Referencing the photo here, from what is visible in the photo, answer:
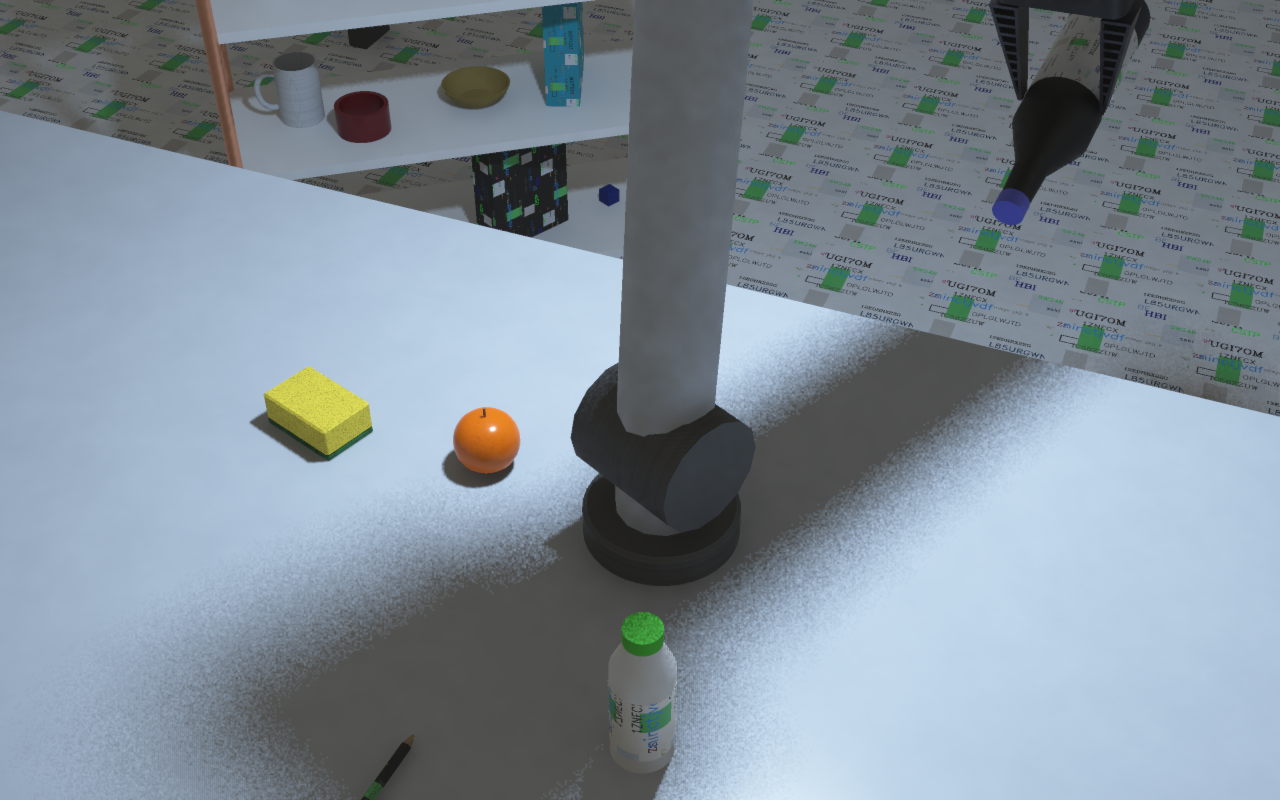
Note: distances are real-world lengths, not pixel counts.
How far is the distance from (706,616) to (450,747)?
23.9 cm

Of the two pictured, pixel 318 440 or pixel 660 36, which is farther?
pixel 318 440

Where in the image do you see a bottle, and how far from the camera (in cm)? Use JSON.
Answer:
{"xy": [1059, 111], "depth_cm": 139.5}

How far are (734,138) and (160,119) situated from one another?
233.9 centimetres

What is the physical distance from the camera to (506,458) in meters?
1.34

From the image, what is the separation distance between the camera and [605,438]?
1216 mm

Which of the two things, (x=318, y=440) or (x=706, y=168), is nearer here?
(x=706, y=168)

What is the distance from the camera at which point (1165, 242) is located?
108.48 inches

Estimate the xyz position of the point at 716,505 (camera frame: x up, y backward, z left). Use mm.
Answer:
(-88, -1243, -64)

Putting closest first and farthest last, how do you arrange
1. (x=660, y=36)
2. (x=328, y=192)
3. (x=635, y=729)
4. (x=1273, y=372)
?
(x=660, y=36), (x=635, y=729), (x=328, y=192), (x=1273, y=372)

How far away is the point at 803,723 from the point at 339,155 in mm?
1598

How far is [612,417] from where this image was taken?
1.22 metres

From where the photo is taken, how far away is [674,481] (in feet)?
3.87

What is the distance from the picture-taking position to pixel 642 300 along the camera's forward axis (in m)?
1.12

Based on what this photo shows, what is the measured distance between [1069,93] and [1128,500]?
386 mm

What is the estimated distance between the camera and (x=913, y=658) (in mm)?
1204

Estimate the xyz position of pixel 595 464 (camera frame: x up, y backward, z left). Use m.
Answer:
(-0.054, -1.244, 0.037)

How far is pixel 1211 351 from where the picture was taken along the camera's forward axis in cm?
250.9
